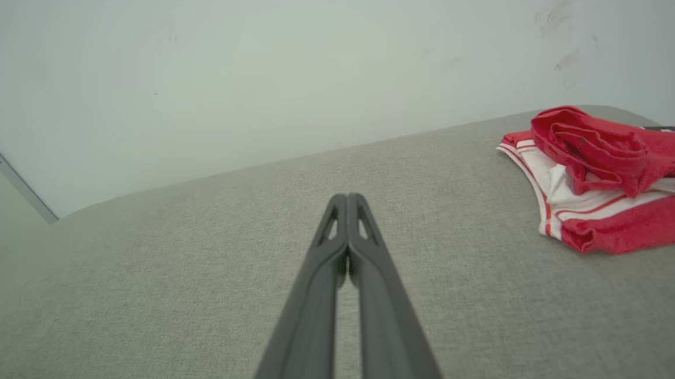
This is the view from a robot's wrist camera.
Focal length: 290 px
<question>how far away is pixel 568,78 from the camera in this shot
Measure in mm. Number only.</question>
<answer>536</answer>
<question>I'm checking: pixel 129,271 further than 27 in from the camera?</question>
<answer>no</answer>
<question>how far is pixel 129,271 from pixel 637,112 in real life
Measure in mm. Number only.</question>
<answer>922</answer>
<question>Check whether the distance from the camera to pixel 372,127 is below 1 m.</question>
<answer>yes</answer>
